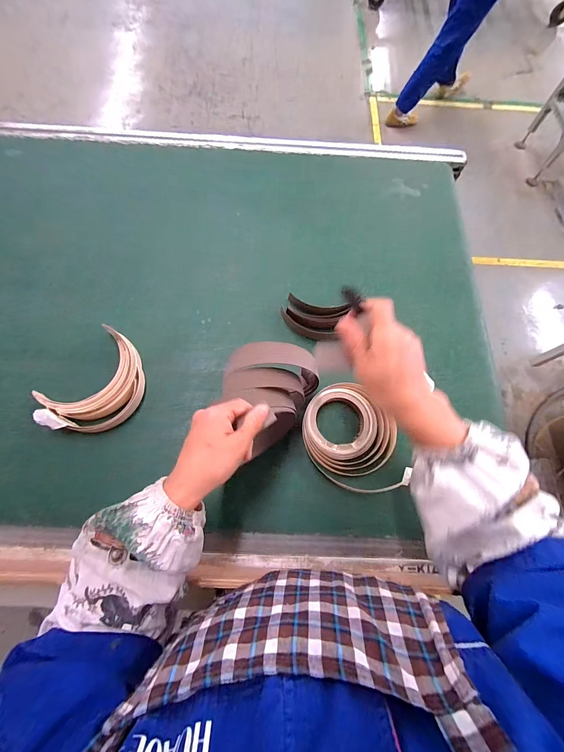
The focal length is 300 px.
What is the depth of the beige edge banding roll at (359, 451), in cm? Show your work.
Opposite edges: (357, 385), (357, 493)
Real size ≈ 16.9 cm
Size in pixels = 493 - 385 = 108 px
Depth = focal length * real size / size in pixels = 300 * 16.9 / 108 = 46.9 cm
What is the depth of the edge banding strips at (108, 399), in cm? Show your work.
Opposite edges: (37, 424), (128, 339)
Real size ≈ 19.9 cm
Size in pixels = sqrt((128 - 37)^2 + (424 - 339)^2) = 125 px
Depth = focal length * real size / size in pixels = 300 * 19.9 / 125 = 47.8 cm
